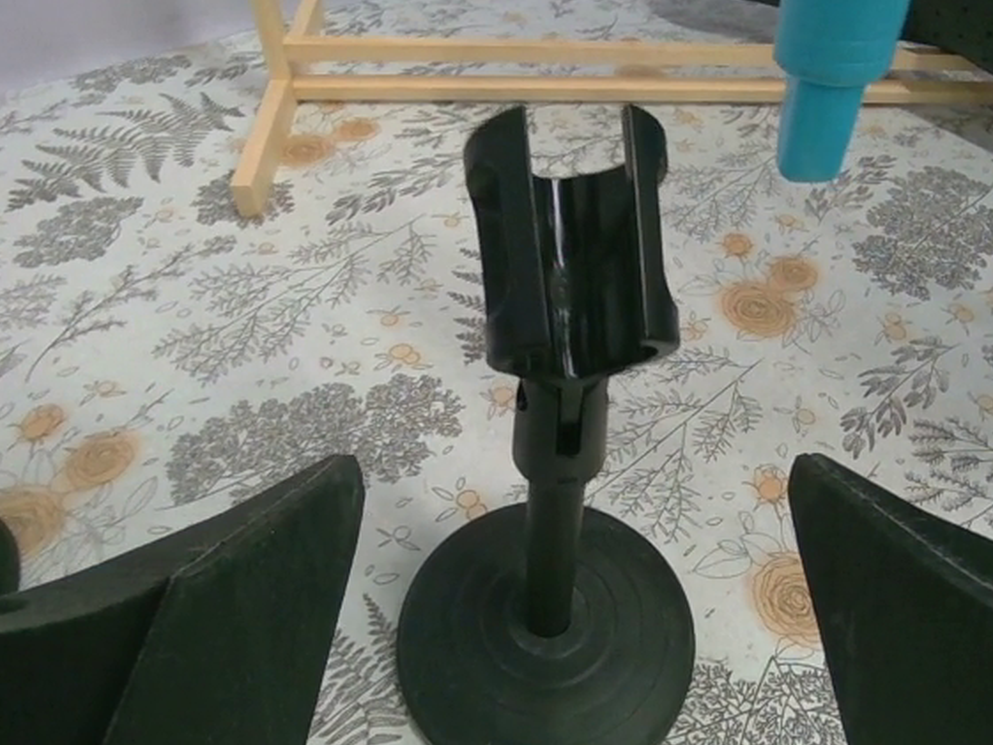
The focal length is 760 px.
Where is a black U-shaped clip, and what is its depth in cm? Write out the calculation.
Position in the image: (579, 308)
Endpoints: (481, 248), (659, 235)
Size in the image = sqrt((659 - 481)^2 + (248 - 235)^2) = 178 px
True size ≈ 3.6 cm
Distance = focal length * true size / size in the image = 760 * 3.6 / 178 = 15.4 cm
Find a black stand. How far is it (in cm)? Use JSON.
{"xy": [542, 666], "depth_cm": 26.7}
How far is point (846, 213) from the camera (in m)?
0.494
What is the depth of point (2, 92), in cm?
54.5
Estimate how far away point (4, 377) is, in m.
0.361
